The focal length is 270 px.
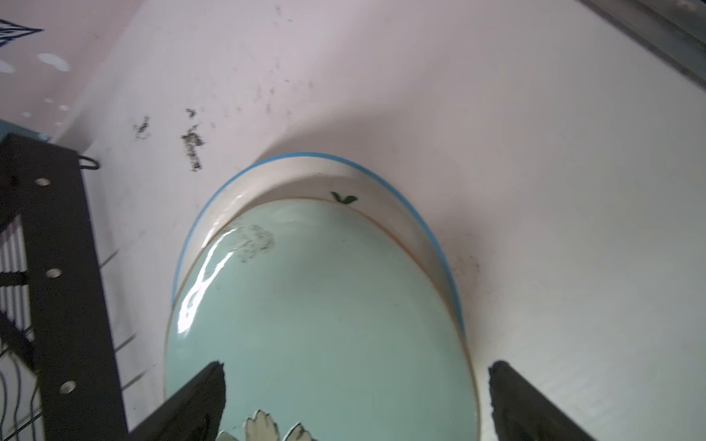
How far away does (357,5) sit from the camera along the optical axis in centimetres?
21.8

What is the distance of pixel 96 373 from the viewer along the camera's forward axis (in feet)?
0.760

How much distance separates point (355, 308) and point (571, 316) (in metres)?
0.117

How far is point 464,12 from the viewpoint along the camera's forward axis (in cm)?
18.3

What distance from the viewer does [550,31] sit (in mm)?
162

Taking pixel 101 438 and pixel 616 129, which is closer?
pixel 616 129

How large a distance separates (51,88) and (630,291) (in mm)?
657

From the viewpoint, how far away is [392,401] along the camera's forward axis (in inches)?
5.76

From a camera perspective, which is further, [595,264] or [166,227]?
[166,227]

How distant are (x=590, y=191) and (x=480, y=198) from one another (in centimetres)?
5.6

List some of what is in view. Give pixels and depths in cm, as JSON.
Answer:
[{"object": "white plate", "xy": [308, 174], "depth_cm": 17.7}]

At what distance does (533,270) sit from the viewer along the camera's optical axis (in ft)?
0.492

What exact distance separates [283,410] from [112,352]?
193 mm

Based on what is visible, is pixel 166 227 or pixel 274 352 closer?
pixel 274 352

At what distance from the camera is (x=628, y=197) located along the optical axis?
13.8 centimetres

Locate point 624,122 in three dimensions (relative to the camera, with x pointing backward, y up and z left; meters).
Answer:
(-0.143, 0.050, -0.148)

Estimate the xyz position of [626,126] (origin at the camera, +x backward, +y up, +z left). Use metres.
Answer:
(-0.142, 0.048, -0.149)

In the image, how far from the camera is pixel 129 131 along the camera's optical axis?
32.0cm
